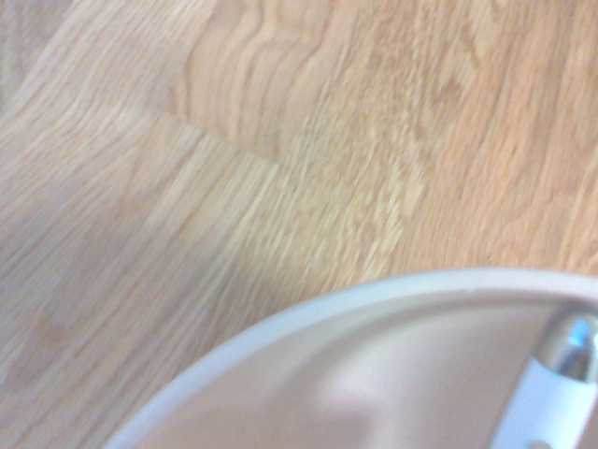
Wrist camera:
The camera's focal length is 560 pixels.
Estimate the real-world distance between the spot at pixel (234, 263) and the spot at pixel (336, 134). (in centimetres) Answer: Looks like 5.9 cm.
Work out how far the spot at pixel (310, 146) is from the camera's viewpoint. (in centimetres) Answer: Maybe 20.5 cm.
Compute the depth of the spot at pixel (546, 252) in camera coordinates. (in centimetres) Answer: It's roughly 19.5 cm from the lens.
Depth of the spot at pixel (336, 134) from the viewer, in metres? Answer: I'd estimate 0.205 m.
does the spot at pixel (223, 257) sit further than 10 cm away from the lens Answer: yes
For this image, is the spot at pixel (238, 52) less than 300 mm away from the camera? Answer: yes
